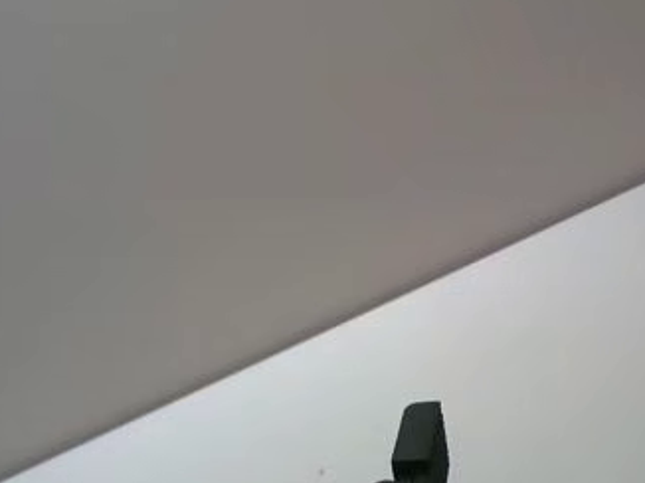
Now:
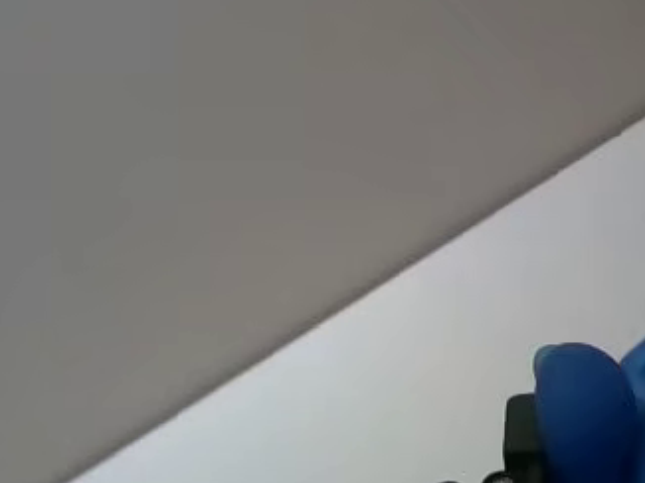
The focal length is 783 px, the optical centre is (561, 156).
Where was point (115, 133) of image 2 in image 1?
[297, 96]
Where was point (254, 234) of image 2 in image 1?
[396, 195]
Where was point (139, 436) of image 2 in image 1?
[285, 354]
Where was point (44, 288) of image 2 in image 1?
[228, 217]
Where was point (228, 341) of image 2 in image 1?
[365, 284]
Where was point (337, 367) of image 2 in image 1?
[454, 318]
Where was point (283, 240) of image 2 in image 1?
[420, 204]
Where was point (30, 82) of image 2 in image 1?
[238, 47]
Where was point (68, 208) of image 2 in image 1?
[254, 154]
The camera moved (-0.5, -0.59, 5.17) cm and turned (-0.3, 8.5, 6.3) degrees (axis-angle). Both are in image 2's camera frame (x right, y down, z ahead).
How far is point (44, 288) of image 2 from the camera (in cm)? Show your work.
Match in image 1: (228, 217)
Lens distortion: too large to triangulate
Depth by eye: about 40.9 cm
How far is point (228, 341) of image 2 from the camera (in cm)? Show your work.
Match in image 1: (365, 284)
Lens distortion: small
With the camera's turn undone = (365, 284) rotated by (0.3, -8.5, -6.3) degrees = (252, 314)
Disparity in y = 314 - 341 = -27 px
Pixels from centre = 314 - 156 = 158 px
Depth = (focal length * move down - pixels from centre * move ahead) / disparity = (783 * (-0.59) - 158 * 5.17) / (-27) = (-461.97 - 816.86) / (-27) = -1278.83 / (-27) = 47.4 cm
